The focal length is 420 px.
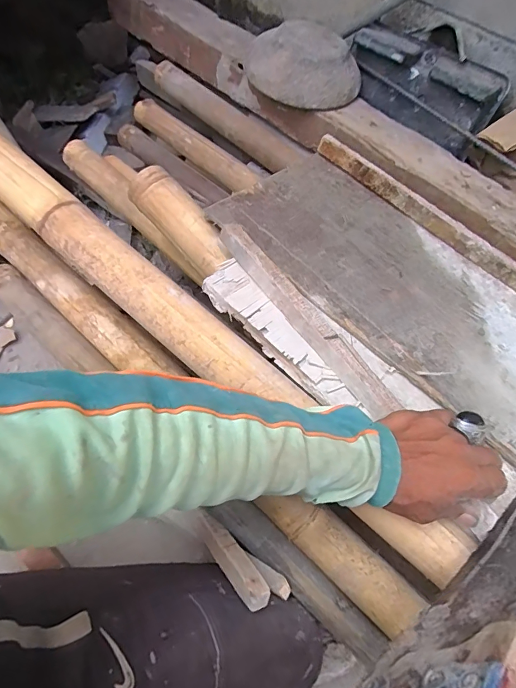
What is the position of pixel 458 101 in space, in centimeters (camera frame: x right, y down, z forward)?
(35.7, -43.1, 73.9)

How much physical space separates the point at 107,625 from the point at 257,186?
0.54 m

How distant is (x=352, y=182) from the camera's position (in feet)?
2.21

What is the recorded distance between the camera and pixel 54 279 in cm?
56.1

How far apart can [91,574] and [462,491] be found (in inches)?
15.65

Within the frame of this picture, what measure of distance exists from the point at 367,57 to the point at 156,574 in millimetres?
917

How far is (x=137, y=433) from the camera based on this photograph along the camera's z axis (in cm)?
24.5

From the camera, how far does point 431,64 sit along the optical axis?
751mm

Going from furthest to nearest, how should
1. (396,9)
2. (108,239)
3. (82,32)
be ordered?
(82,32), (396,9), (108,239)

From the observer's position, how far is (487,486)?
1.184 ft

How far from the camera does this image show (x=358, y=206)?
643 millimetres

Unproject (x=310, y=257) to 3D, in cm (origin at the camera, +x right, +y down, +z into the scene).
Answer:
(6.9, -11.2, 53.9)

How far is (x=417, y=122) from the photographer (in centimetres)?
79.1

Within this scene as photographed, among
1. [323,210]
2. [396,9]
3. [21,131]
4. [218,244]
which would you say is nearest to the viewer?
[218,244]

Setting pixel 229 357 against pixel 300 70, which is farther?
pixel 300 70

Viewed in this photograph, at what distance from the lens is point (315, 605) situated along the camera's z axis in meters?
0.47

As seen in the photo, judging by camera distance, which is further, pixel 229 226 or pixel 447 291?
pixel 447 291

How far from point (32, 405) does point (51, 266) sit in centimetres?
41.2

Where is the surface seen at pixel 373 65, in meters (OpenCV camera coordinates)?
(0.218, -0.524, 0.780)

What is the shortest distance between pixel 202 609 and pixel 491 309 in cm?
53.1

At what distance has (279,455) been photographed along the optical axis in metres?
0.31

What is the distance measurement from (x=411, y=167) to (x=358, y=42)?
282 mm

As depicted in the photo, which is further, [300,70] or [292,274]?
[300,70]
